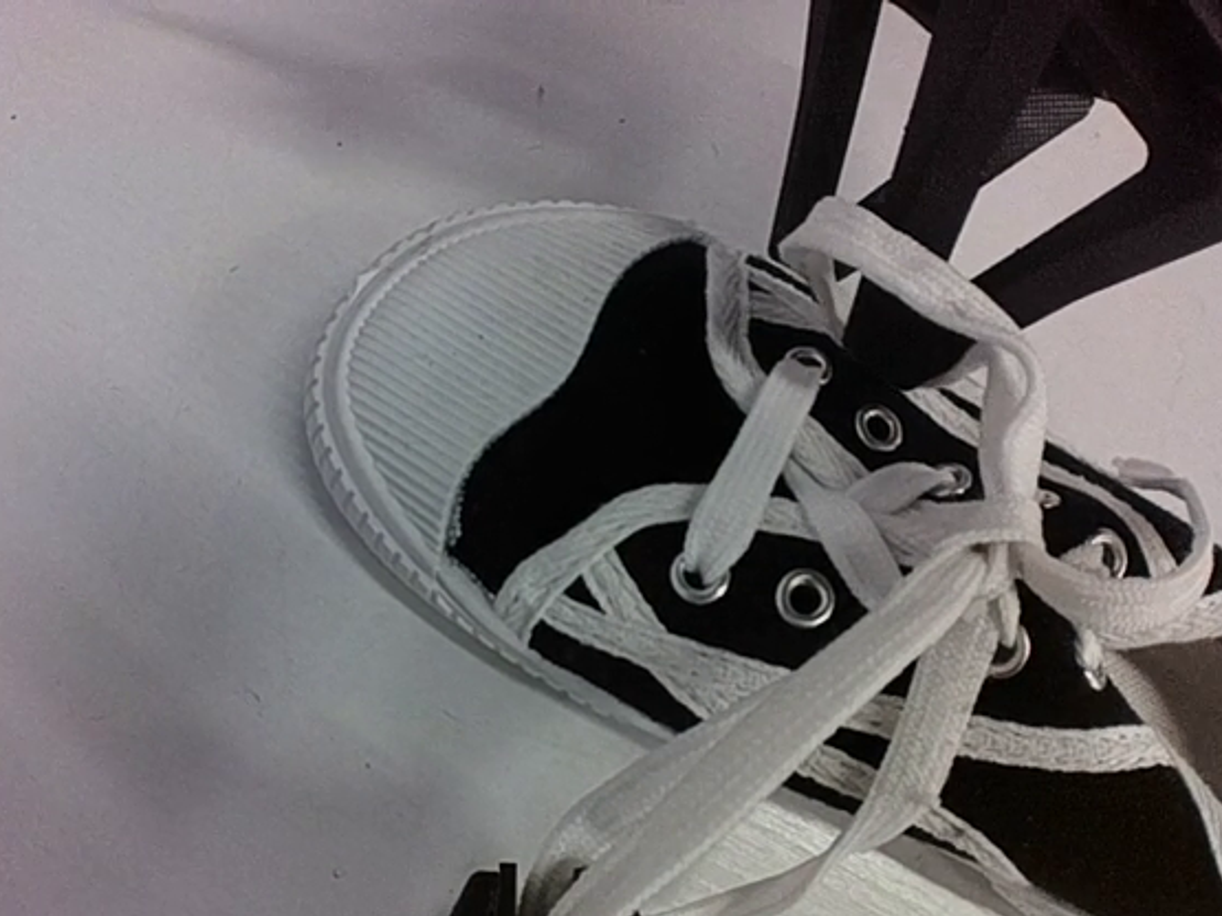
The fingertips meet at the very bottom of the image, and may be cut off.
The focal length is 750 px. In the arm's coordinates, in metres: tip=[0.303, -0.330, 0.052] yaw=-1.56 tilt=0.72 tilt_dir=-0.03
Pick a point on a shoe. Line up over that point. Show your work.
Shoe: at (593, 419)
Going straight down, the gripper lands at: (554, 893)
Error right in the picture ≈ 0.007 m
Error up in the picture ≈ 0.073 m
Picture right, in the arm's axes = (cos(yaw), sin(yaw)) = (cos(-1.56), sin(-1.56)) = (0.011, -1.000)
Picture up, in the arm's axes = (-sin(yaw), cos(yaw)) = (1.000, 0.011)
Move = error right × picture right + error up × picture up = 0.007 × (0.011, -1.000) + 0.073 × (1.000, 0.011) = (0.073, -0.006) m
Target = tip + move = (0.303, -0.330) + (0.073, -0.006) = (0.376, -0.336) m
Distance to move = √(0.073² + (-0.006)²) = 0.073 m
Already lined up (within 0.02 m)? 0.073 ≥ 0.02, so no
